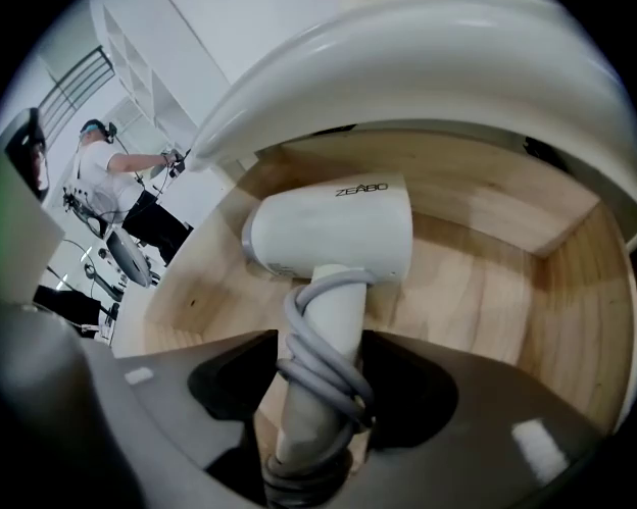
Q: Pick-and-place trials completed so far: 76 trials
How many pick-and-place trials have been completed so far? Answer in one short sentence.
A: So far, 76 trials have been completed.
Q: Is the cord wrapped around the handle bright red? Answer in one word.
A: No
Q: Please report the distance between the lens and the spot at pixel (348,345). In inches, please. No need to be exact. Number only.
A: 3
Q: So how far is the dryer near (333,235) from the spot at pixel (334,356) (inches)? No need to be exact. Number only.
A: 3
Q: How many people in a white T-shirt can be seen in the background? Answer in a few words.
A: One person
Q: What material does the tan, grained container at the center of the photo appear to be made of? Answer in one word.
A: Wood
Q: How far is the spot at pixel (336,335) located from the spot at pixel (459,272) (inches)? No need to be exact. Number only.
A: 4
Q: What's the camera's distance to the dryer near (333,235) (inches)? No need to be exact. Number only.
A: 4
